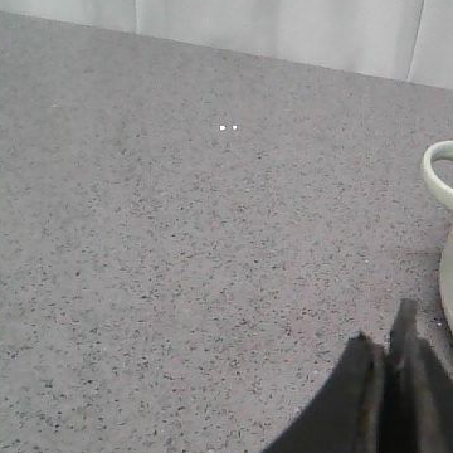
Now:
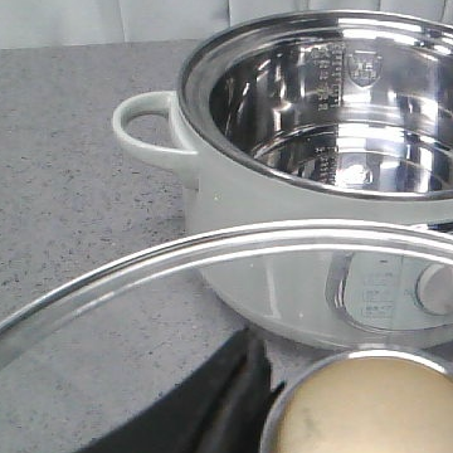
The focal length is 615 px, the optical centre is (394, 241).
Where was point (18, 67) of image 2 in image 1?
[317, 82]
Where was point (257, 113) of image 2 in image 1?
out of view
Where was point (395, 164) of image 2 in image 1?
out of view
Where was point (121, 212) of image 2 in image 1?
[378, 234]
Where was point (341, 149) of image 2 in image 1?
out of view
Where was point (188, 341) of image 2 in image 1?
hidden
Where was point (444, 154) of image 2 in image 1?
out of view
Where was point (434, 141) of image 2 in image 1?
out of view
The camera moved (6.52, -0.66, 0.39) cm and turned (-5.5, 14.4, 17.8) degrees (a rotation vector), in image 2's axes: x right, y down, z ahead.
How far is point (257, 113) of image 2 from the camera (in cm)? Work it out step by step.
Same point in image 1: out of view, so can't triangulate
Depth by eye ≈ 44.1 cm
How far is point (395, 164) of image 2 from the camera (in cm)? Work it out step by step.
Same point in image 1: out of view, so can't triangulate
Depth by eye ≈ 48.3 cm
